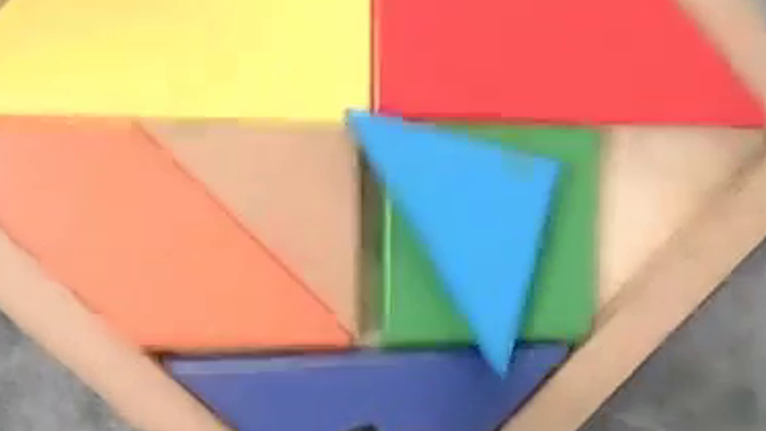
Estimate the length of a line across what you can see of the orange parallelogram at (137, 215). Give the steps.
Actual span ≈ 2.6 cm
Edges: (69, 288), (182, 169)
Span in the image = sqrt((182 - 69)^2 + (288 - 169)^2) = 164 px
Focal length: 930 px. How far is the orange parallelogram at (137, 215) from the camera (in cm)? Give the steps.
Depth = focal length * actual span / span in the image = 930 * 2.6 / 164 = 14.7 cm
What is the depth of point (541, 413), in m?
0.17
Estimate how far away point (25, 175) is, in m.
0.15
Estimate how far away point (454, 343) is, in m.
0.16
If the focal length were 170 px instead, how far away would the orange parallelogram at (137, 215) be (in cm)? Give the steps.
Depth = focal length * actual span / span in the image = 170 * 2.6 / 164 = 2.7 cm
